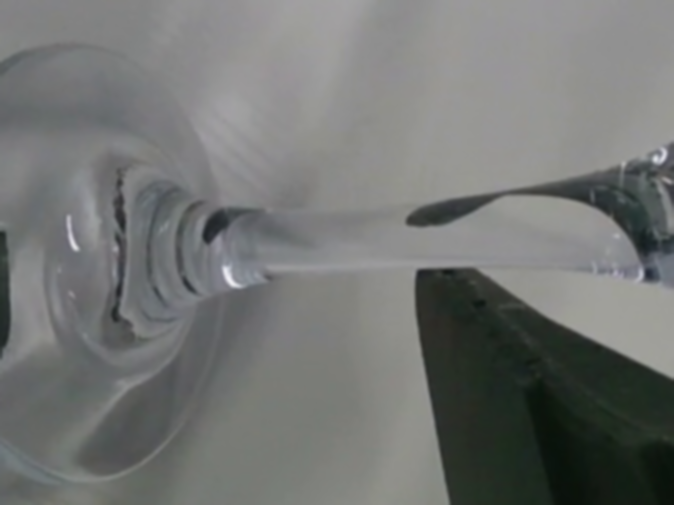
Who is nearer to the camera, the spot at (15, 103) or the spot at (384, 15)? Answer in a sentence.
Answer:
It looks like the spot at (15, 103) is nearer.
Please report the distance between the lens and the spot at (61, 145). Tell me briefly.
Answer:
Estimated at 14.3 cm.
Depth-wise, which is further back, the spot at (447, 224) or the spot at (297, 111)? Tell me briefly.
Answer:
Probably the spot at (297, 111).
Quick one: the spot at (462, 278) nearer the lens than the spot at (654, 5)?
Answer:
Yes
